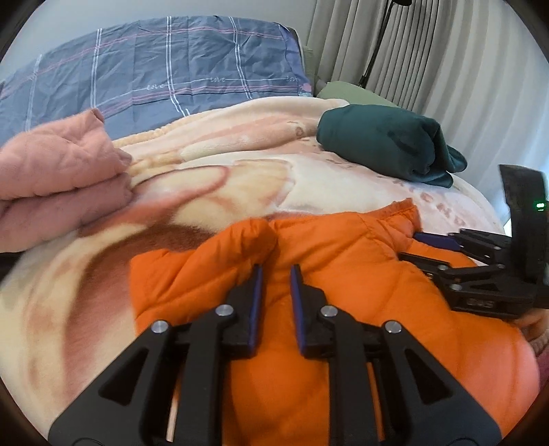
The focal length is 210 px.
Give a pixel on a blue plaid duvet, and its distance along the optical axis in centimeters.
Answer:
(154, 69), 54.8 centimeters

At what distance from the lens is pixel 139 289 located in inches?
3.51

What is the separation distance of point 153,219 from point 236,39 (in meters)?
0.960

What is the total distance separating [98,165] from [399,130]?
410 mm

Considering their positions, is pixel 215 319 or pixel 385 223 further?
pixel 385 223

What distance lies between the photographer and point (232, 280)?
3.87 inches

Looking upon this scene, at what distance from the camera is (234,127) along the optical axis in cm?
44.0

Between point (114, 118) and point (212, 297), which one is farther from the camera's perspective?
point (114, 118)

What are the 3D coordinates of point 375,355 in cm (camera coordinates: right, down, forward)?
(3.7, 5.0, 5.8)

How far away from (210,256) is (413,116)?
370 mm

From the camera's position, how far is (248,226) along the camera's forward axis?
115 millimetres

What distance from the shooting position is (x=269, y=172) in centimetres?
26.3

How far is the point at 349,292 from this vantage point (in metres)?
0.105

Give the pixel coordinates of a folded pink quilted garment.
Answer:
(58, 171)

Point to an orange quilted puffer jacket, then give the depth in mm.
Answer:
(308,260), 127 mm

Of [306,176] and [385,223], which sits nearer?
[385,223]

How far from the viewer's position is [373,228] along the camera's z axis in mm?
148

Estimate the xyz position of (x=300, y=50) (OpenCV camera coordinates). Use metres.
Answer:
(0.138, -0.904, 0.869)

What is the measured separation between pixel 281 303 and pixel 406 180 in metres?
0.326

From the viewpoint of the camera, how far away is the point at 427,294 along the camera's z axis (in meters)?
0.096

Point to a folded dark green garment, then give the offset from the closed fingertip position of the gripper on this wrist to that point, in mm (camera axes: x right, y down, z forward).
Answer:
(387, 144), offset (189, -157, 171)
